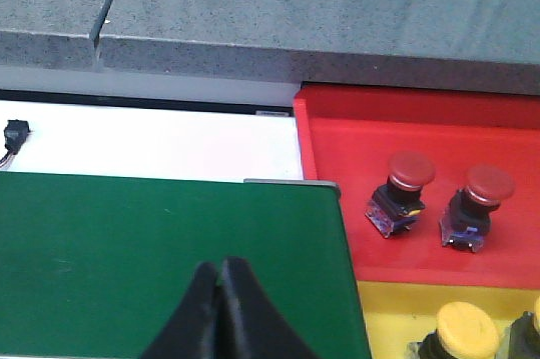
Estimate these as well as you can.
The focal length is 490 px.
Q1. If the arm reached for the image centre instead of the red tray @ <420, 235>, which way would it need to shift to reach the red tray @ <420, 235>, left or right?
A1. Right.

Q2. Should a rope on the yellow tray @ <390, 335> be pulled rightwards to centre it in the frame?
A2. No.

